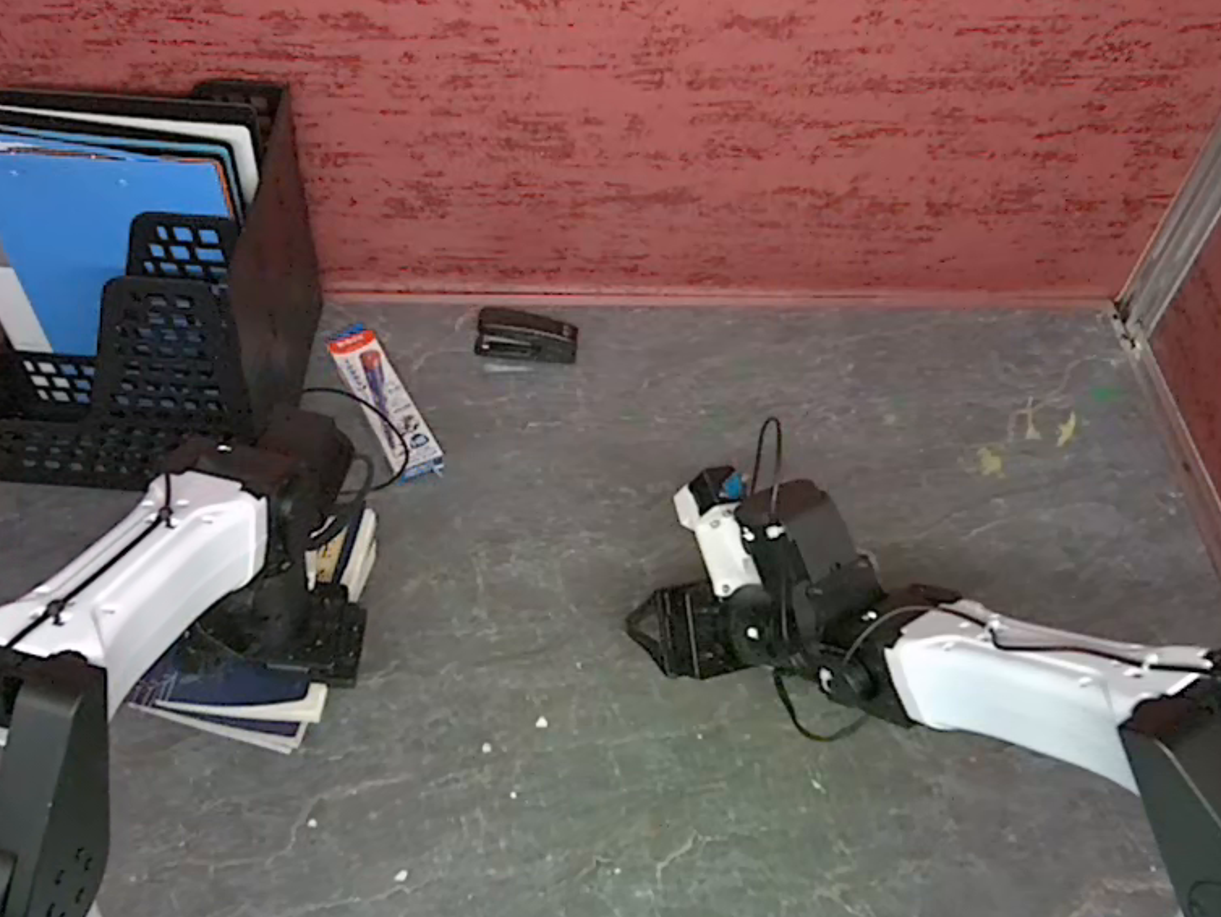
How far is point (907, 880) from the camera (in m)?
0.86
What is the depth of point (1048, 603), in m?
1.02
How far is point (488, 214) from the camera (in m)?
1.18
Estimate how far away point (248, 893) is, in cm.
85.5
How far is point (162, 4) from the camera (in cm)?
100.0
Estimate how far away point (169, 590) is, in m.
0.57
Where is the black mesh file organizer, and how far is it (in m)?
(216, 319), 0.882 m
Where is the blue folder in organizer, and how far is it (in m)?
(46, 227), 0.940 m
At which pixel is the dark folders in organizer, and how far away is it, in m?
(72, 117), 0.926 m
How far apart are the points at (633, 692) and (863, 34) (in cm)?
59.5
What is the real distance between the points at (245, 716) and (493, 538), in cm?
27.3
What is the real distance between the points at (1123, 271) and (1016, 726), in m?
0.81
